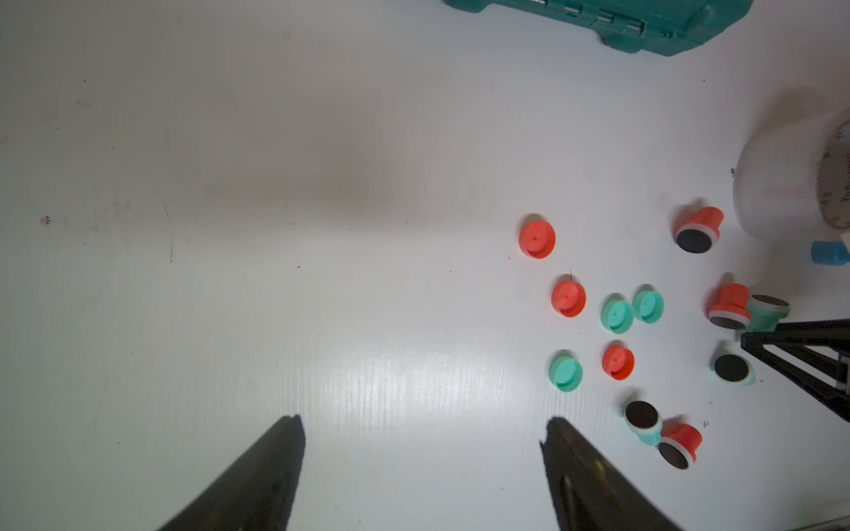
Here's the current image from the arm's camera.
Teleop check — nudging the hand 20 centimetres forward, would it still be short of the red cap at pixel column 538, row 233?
no
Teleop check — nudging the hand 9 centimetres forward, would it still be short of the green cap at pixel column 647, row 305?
yes
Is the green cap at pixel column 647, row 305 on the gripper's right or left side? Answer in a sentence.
The green cap at pixel column 647, row 305 lies to the gripper's right.
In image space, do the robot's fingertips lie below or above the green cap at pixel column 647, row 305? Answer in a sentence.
In the image, the robot's fingertips are below the green cap at pixel column 647, row 305.
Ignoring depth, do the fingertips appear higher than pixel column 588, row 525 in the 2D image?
Yes.
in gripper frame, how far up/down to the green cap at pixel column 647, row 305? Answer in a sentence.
The up/down move of the end effector in its own frame that lines it up with the green cap at pixel column 647, row 305 is 5.8 centimetres down.
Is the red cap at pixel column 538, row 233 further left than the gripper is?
no
